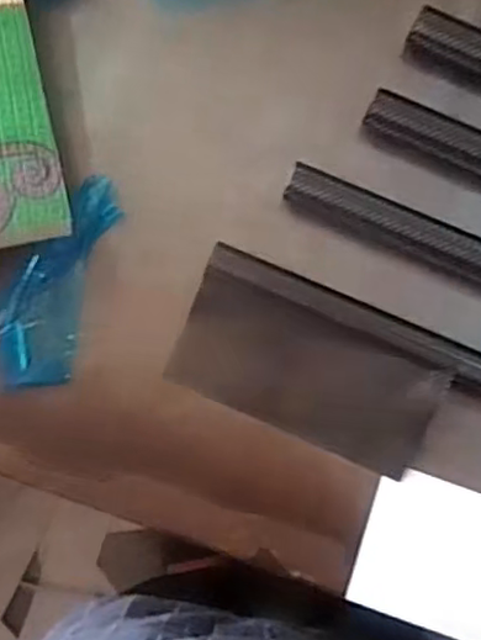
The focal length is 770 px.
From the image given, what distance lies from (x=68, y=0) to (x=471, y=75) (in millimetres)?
254

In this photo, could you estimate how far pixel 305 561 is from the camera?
1.466ft

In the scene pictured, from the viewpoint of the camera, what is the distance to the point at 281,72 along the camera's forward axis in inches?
18.75

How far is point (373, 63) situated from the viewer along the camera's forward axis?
479mm

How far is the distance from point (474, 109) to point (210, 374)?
0.231m

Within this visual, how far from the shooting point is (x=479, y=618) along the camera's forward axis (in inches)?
17.75

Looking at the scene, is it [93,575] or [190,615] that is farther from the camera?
[93,575]

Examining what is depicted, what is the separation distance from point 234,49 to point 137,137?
82 mm

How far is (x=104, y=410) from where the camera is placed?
1.513 ft

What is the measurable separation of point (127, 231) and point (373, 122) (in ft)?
0.526

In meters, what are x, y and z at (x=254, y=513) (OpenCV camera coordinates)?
(0.008, 0.112, 0.452)

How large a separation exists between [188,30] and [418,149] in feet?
0.528

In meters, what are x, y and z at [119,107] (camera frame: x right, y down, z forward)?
(-0.075, -0.131, 0.472)

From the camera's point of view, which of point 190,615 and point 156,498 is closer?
point 156,498

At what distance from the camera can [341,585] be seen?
0.445m

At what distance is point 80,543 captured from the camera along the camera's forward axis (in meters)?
1.210

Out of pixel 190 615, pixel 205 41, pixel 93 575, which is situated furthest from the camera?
pixel 93 575

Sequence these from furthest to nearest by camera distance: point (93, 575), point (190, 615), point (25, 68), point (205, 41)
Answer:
point (93, 575)
point (190, 615)
point (205, 41)
point (25, 68)

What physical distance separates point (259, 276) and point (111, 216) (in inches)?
3.87

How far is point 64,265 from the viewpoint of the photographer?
45.8cm

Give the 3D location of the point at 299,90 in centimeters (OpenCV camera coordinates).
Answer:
(3.6, -14.1, 47.6)

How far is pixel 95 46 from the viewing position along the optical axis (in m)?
0.476

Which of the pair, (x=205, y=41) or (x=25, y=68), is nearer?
(x=25, y=68)
